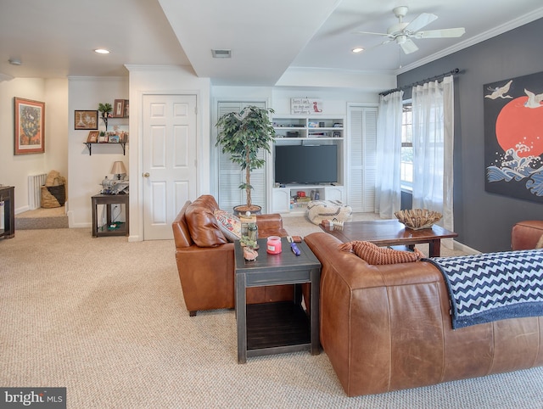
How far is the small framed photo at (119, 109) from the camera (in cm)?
511.3
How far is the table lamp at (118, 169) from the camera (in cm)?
511.1
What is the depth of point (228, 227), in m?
2.748
